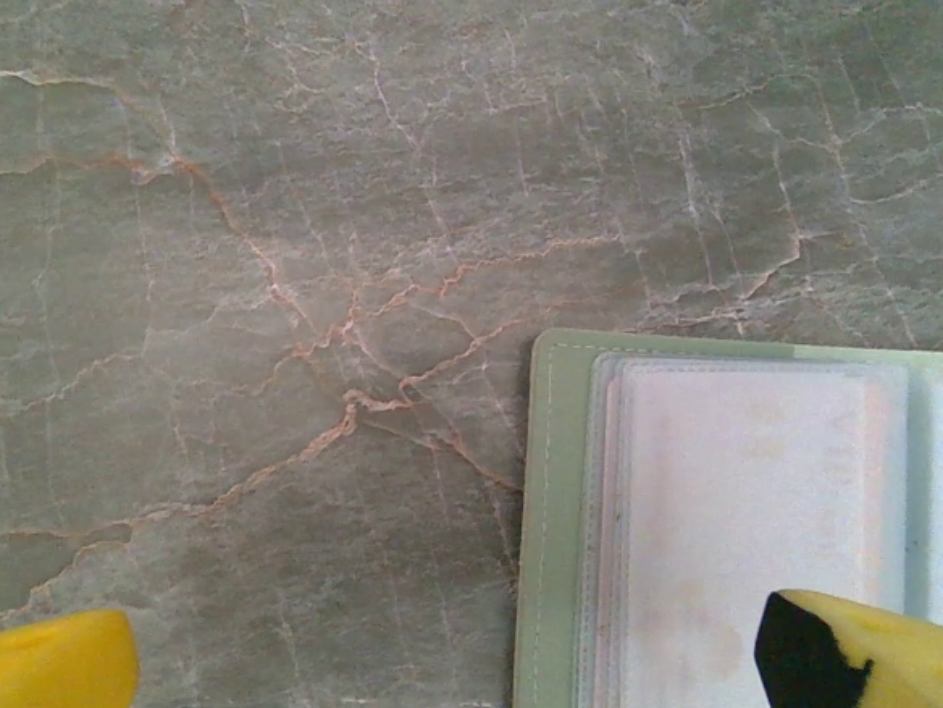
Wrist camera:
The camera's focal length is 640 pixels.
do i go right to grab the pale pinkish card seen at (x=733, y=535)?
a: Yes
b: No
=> a
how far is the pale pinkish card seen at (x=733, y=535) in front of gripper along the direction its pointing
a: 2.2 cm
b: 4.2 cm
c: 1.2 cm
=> b
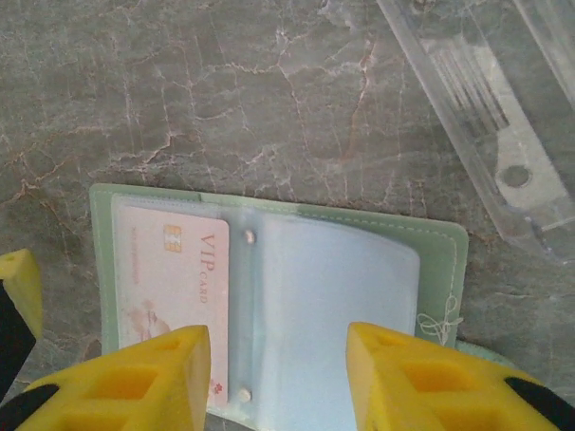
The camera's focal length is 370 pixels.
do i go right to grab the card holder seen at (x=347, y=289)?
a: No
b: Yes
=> b
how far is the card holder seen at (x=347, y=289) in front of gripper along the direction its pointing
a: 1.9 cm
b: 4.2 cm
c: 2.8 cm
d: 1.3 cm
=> b
